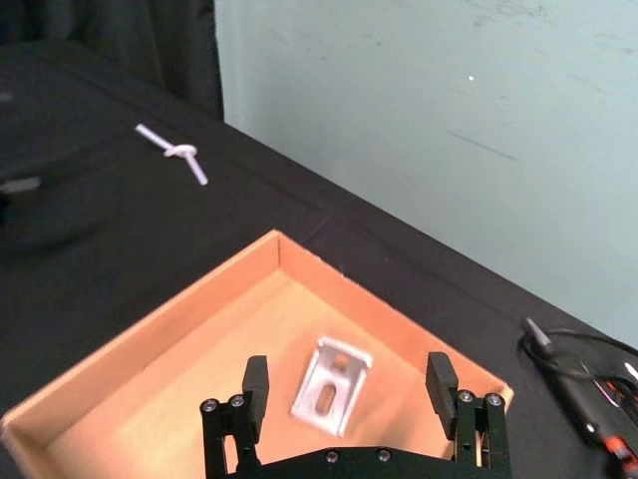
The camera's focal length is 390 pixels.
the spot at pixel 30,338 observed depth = 10.7 in
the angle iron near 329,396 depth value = 10.2 in
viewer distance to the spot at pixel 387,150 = 28.6 in
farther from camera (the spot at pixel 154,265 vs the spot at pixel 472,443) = the spot at pixel 154,265
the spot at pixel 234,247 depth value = 13.9 in
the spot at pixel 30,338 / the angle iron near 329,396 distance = 8.4 in
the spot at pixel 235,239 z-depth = 14.1 in
